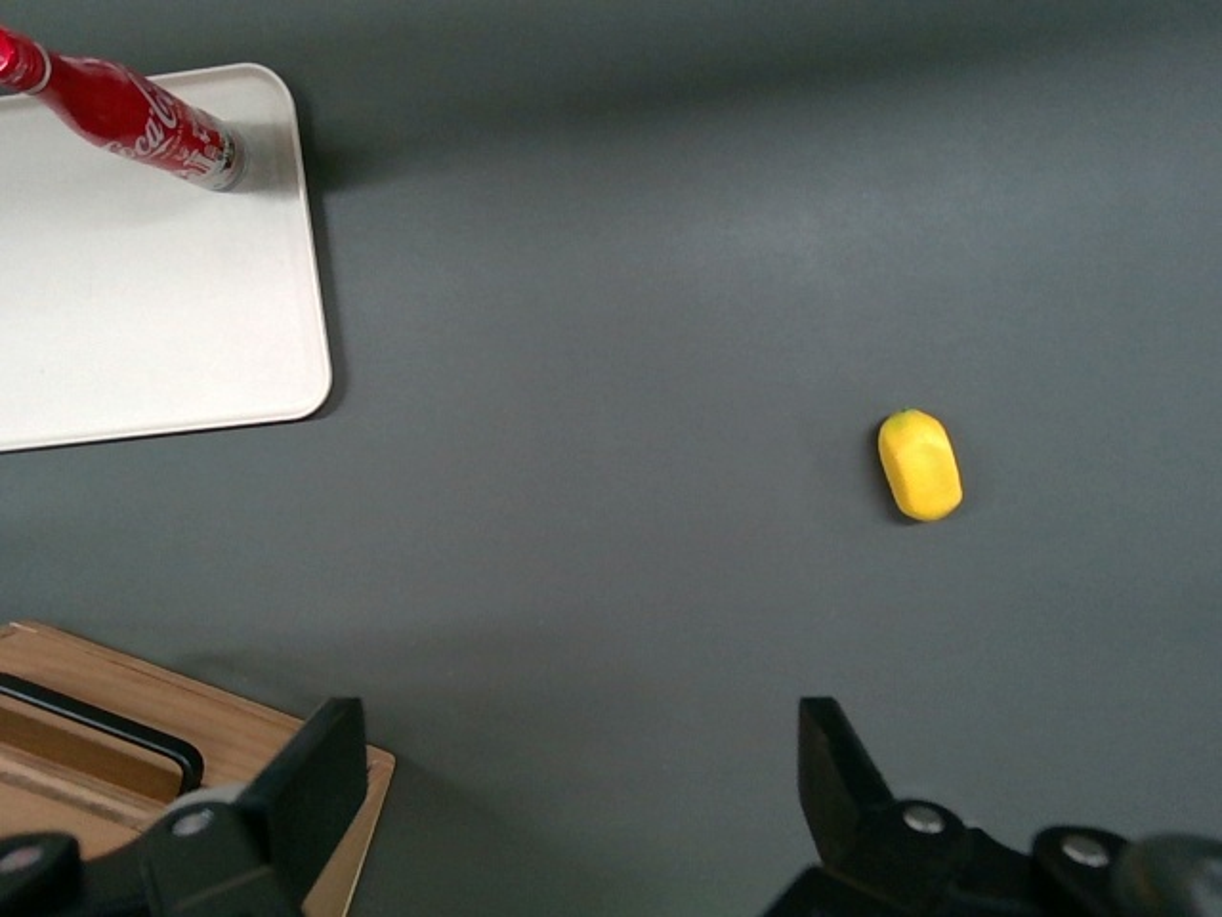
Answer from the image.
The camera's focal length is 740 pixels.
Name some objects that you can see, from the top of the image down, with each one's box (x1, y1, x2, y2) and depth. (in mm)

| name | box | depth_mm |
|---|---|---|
| red Coca-Cola bottle | [0, 27, 246, 191] | 437 |
| white tray | [0, 65, 330, 451] | 576 |
| yellow object | [878, 409, 962, 522] | 517 |
| wooden box | [0, 623, 393, 917] | 454 |

